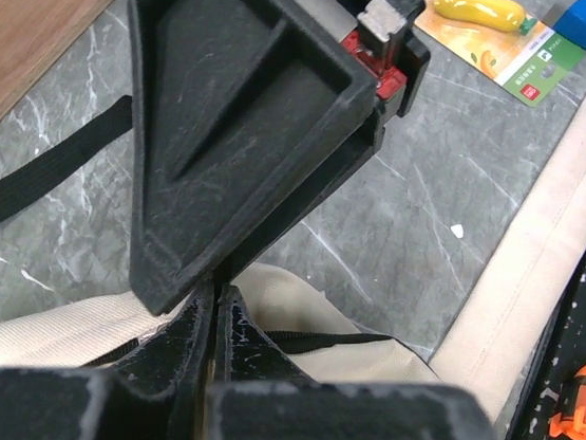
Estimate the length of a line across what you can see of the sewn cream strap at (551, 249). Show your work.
Real span ≈ 4.9 cm
Edge pixels: (510, 225), (577, 264)
Span in pixels = √((577 − 510)² + (264 − 225)²) = 78 px
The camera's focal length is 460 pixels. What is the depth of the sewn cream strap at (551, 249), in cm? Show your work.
Depth = focal length × real span / span in pixels = 460 × 4.9 / 78 = 28.9 cm
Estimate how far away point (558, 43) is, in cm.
36.2
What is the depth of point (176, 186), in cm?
11.9
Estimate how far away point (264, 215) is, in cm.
11.2
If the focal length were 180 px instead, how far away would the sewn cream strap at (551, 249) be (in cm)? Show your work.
Depth = focal length × real span / span in pixels = 180 × 4.9 / 78 = 11.3 cm
